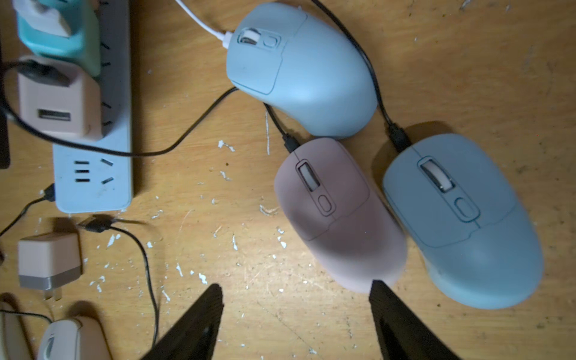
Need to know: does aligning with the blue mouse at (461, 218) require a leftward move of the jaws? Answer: No
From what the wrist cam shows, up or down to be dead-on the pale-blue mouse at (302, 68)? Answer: Up
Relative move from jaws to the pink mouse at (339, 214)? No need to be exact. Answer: Right 3cm; up 1cm; forward 4cm
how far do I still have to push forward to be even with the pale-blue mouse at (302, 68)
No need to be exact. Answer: 7cm
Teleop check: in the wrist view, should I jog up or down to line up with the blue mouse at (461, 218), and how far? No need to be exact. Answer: Up 2cm
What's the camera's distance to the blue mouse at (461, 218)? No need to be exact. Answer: 11cm
